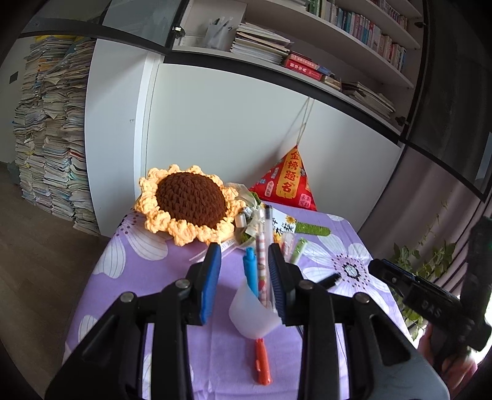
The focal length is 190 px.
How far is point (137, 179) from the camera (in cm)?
60.0
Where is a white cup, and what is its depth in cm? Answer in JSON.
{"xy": [255, 321], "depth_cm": 17.6}
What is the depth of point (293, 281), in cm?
8.2
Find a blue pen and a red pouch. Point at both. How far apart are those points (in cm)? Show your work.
Blue pen: pixel (250, 258), depth: about 15.6 cm
Red pouch: pixel (284, 185), depth: about 54.8 cm
Offset across the image: about 14.4 cm
Depth offset = 54.8 - 15.6 = 39.2 cm
Distance = sqrt(offset across the image^2 + depth offset^2) = sqrt(14.4^2 + 39.2^2) = 41.8 cm
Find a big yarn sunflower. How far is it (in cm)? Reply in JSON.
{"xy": [188, 204], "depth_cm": 29.1}
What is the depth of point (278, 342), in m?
0.198
